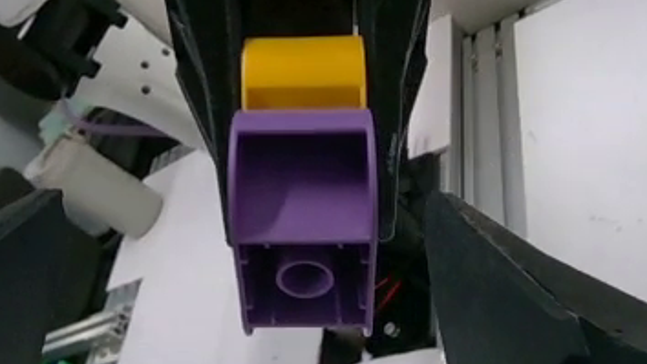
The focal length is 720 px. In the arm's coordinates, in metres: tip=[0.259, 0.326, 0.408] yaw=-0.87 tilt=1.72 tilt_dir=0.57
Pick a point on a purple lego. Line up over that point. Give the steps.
Purple lego: pixel (302, 167)
Where the gripper would land: (285, 236)
Offset right in the image ≈ 0.008 m
Offset up in the image ≈ 0.013 m
Image right, in the arm's axes = (cos(yaw), sin(yaw)) = (cos(-0.87), sin(-0.87)) = (0.645, -0.764)
Image up, in the arm's axes = (-sin(yaw), cos(yaw)) = (0.764, 0.645)
Move = offset right * image right + offset up * image up = 0.008 * (0.645, -0.764) + 0.013 * (0.764, 0.645) = (0.015, 0.002) m
New position = tip + move = (0.259, 0.326) + (0.015, 0.002) = (0.274, 0.328) m
Distance to move = sqrt(0.015^2 + 0.002^2) = 0.015 m
Lined up already (within 0.02 m)? 0.015 < 0.02, so yes
